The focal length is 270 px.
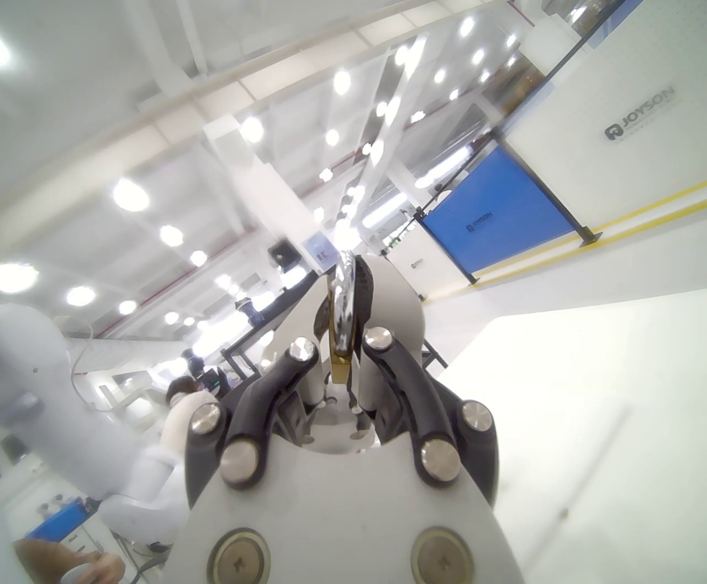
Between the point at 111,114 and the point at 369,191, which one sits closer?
the point at 111,114

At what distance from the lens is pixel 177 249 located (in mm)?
4660

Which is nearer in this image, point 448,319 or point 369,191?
point 448,319

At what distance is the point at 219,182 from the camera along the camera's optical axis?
13.234ft

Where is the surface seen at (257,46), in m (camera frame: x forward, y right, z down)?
(2.903, -1.012, -2.715)

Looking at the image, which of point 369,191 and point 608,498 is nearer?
point 608,498

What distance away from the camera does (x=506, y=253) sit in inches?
107.80

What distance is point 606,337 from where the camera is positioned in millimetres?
376

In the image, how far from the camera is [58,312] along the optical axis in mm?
3888

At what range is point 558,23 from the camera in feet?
13.78

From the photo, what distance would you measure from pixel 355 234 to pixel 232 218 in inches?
116.22

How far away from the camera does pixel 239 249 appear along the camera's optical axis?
18.658 ft

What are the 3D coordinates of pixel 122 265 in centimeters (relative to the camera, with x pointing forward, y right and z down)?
(412.6, -356.6, -28.0)

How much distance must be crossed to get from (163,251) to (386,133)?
459.0 centimetres

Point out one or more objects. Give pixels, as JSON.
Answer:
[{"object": "lock", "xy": [344, 310]}]

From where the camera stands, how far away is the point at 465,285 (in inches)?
133.43

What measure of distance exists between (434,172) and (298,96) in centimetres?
417.5

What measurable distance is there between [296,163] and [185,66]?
2249mm
